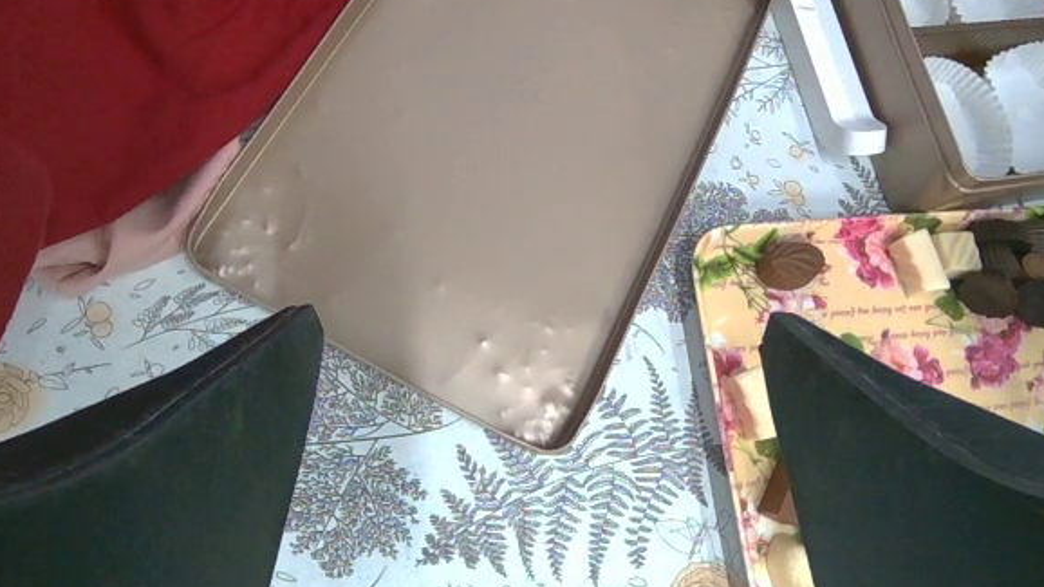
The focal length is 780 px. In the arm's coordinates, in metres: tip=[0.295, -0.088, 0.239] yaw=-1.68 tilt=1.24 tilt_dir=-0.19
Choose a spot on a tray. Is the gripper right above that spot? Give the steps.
Tray: at (497, 114)
Where the gripper would land: (435, 436)
Error right in the image: about 0.024 m
Error up in the image: about 0.168 m
Image right, in the arm's axes = (cos(yaw), sin(yaw)) = (cos(-1.68), sin(-1.68)) = (-0.109, -0.994)
Image up, in the arm's axes = (-sin(yaw), cos(yaw)) = (0.994, -0.109)
Move = error right * image right + error up * image up = 0.024 * (-0.109, -0.994) + 0.168 * (0.994, -0.109) = (0.164, -0.042) m
New position = tip + move = (0.295, -0.088) + (0.164, -0.042) = (0.459, -0.130) m
Distance to move = sqrt(0.164^2 + (-0.042)^2) = 0.169 m
Lined up (within 0.02 m)? 0.169 >= 0.02, so no
